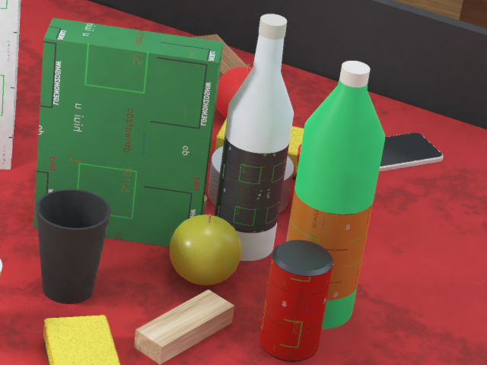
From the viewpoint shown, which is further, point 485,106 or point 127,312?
point 485,106

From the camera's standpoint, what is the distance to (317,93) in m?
2.251

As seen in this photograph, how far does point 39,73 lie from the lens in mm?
2205

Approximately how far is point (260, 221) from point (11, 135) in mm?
346

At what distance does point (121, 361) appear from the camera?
5.489ft

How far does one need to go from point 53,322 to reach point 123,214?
22.2 cm

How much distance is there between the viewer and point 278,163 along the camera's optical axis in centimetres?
180.7

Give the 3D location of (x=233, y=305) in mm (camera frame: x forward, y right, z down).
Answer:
(1743, -11, 137)

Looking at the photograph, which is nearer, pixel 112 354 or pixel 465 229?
pixel 112 354

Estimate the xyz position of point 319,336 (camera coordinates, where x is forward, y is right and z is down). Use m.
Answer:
(1.713, 0.084, 0.169)

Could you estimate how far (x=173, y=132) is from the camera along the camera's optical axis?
1.788m

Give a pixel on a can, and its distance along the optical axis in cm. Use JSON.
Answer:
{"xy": [295, 300], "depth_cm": 166.0}

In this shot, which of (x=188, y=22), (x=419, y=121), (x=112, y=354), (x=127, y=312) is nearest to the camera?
(x=112, y=354)

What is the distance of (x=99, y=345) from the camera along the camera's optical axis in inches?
64.69

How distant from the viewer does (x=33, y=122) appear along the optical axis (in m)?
2.087

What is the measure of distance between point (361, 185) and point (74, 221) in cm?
33.3

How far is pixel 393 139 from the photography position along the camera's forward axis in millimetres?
2144

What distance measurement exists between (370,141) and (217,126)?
1.681 feet
